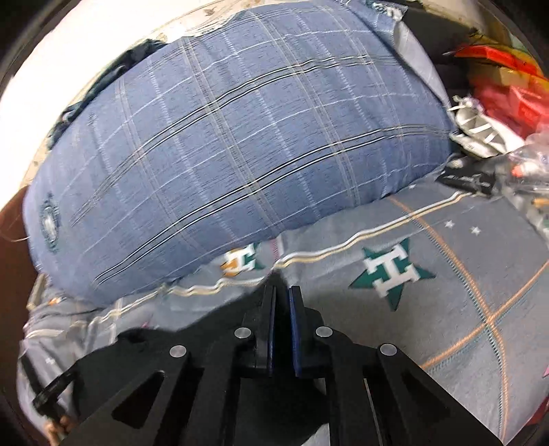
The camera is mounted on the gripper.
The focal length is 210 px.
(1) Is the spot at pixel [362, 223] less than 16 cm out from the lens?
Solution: No.
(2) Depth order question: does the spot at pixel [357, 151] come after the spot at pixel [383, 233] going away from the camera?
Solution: Yes.
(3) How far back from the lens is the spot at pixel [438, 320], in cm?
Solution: ~16.8 cm.
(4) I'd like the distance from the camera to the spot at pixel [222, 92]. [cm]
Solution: ~28.3 cm.
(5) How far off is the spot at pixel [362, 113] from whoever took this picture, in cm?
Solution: ~31.0 cm.
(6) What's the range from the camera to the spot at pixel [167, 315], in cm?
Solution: ~31.5 cm.
